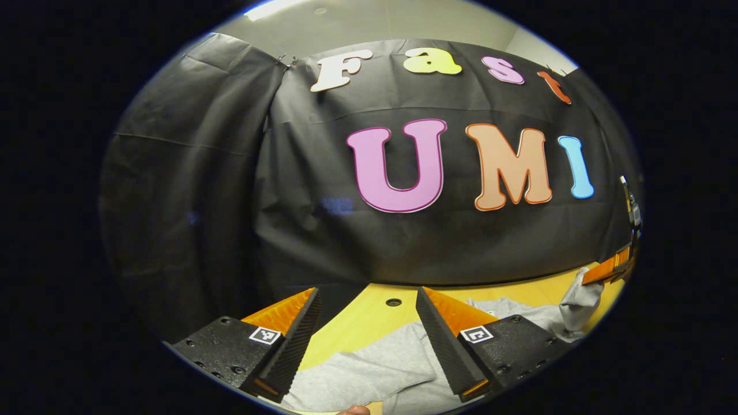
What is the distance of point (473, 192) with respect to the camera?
0.505 m

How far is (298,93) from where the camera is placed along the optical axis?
0.620 m

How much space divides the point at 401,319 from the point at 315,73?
1.113 metres

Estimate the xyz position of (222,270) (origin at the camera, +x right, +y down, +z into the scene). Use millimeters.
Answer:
(-452, 218, 411)

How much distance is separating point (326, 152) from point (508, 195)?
0.649 m

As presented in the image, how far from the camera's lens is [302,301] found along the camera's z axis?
110 mm

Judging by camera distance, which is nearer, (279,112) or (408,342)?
(408,342)

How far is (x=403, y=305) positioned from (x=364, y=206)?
386 mm

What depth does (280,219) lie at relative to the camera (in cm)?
63.6

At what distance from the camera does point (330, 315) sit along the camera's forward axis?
0.614 meters

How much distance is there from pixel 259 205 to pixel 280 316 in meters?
0.649

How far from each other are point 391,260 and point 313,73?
0.975 m

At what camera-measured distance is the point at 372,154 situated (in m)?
0.580

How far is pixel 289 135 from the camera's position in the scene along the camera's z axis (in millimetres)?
630

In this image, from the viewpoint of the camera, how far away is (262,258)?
605mm

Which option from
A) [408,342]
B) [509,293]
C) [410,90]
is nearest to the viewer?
[408,342]

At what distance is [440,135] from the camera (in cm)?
51.4

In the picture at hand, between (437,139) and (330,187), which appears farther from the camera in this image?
(330,187)

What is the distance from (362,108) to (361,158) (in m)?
0.221

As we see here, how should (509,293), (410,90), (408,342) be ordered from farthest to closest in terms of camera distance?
(410,90) → (509,293) → (408,342)

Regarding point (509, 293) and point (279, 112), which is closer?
point (509, 293)

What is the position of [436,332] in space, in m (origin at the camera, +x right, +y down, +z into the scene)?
(0.040, 0.082, 0.080)

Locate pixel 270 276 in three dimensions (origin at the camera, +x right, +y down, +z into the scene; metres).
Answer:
(-0.385, 0.304, 0.607)
